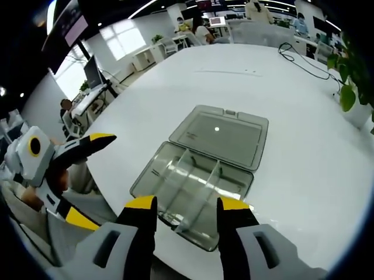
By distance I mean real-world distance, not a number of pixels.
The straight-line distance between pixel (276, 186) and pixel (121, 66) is 5182 millimetres.
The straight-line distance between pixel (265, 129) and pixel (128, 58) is 5263 millimetres.
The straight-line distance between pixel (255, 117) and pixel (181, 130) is 148 millimetres.
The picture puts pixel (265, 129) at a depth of 186 millimetres.
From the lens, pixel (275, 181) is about 160 millimetres away.
